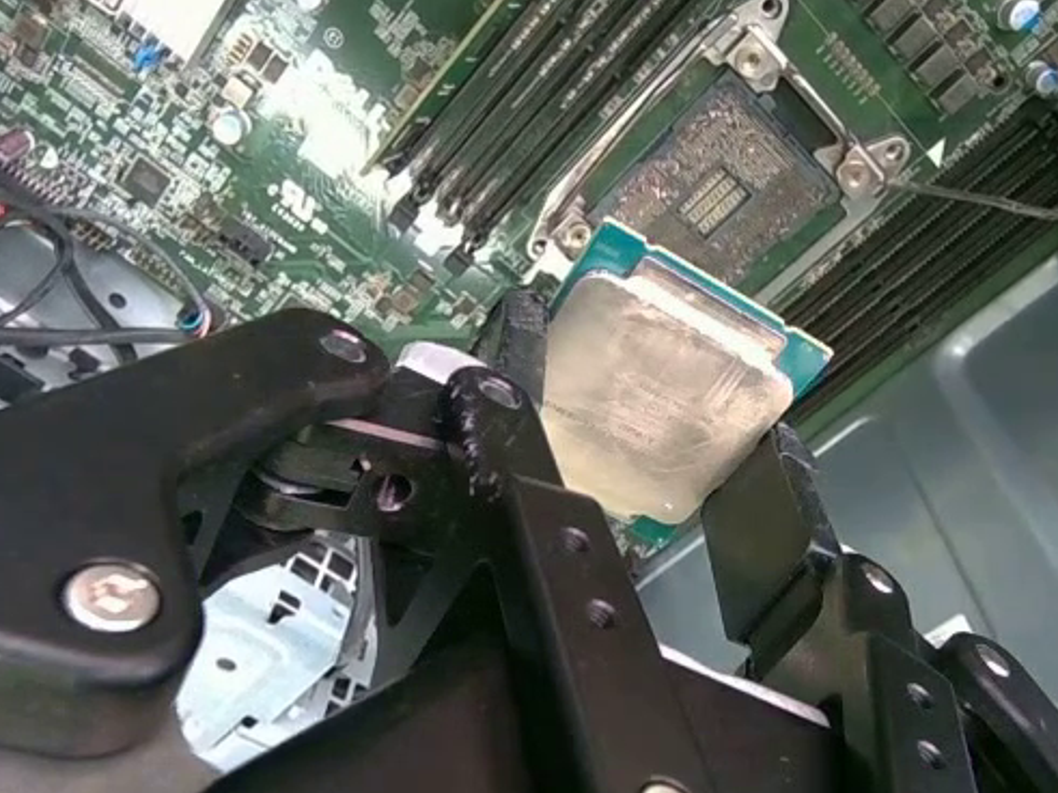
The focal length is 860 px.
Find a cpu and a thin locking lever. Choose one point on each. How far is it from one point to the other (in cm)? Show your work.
Cpu: at (660, 391), depth ≈ 14.4 cm
Thin locking lever: at (1003, 205), depth ≈ 25.4 cm
Offset across the image ≈ 12.9 cm
Depth offset = 25.4 - 14.4 = 11.0 cm
Straight-line distance = √(offset across the image² + depth offset²) = √(12.9² + 11.0²) = 17.0 cm
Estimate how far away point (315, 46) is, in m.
0.236
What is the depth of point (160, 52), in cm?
23.6
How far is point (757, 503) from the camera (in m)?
0.143
